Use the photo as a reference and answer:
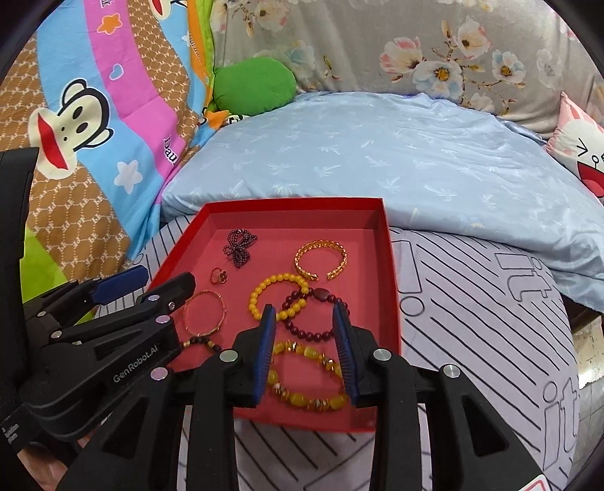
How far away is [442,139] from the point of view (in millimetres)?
434

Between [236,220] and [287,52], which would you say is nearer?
[236,220]

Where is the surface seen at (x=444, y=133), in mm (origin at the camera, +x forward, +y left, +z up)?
(473, -372, 318)

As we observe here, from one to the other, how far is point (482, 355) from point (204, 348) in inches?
10.68

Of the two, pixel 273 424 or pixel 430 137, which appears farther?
pixel 430 137

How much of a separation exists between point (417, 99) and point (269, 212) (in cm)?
82.9

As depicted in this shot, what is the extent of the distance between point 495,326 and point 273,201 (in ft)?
0.973

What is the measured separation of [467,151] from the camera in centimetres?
38.7

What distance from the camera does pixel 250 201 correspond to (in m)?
0.292

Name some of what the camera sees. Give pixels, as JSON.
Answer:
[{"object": "amber bracelet", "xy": [298, 398]}]

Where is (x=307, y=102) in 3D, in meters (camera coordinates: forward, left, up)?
(0.751, -0.018, 0.570)

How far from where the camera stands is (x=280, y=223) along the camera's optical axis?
309 millimetres

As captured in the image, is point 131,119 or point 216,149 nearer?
point 131,119

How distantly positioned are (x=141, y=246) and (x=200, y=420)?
422 mm

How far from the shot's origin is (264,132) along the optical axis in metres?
0.546

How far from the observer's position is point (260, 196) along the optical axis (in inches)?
12.97

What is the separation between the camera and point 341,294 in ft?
0.766

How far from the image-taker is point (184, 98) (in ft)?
1.407
